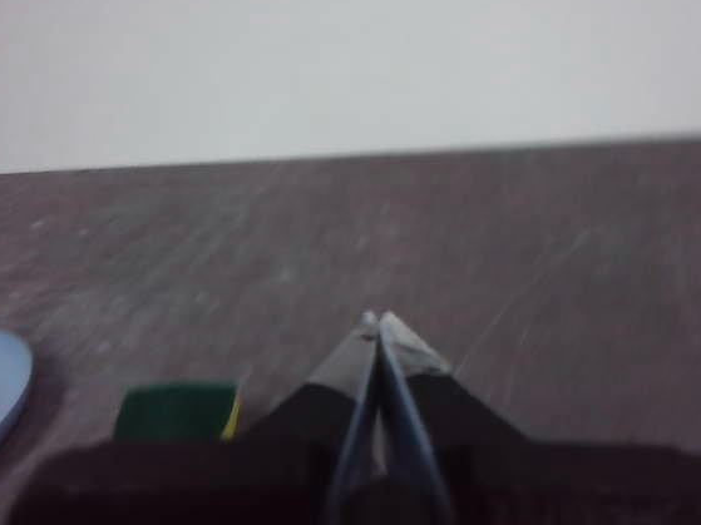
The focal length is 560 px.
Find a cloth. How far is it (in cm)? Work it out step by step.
Pixel: (174, 409)
Endpoints: (119, 413), (240, 409)
Size in pixels = sqrt((240 - 119)^2 + (413 - 409)^2) = 121 px
True size ≈ 6.9 cm
Distance from the camera = focal length * true size / size in pixels = 560 * 6.9 / 121 = 31.9 cm
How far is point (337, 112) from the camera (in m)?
0.783
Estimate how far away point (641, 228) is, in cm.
52.5
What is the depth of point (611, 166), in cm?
67.0
